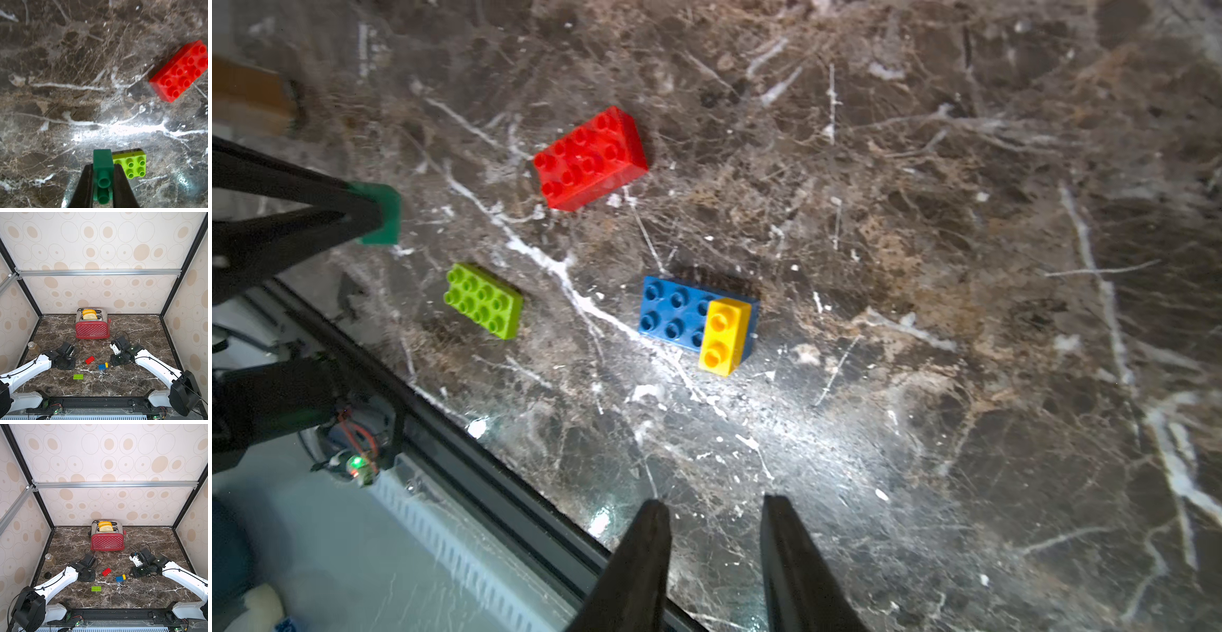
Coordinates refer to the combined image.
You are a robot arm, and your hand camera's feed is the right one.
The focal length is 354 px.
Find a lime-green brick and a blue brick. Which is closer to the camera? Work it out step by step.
Lime-green brick: at (482, 300), depth ~ 26.0 cm
Blue brick: at (675, 312), depth ~ 19.5 cm
Depths: 19.5 < 26.0
Closer to the camera: blue brick
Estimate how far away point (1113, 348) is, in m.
0.146
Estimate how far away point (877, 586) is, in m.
0.193
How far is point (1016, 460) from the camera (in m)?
0.163
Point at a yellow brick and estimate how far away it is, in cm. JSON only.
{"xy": [726, 336], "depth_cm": 16.6}
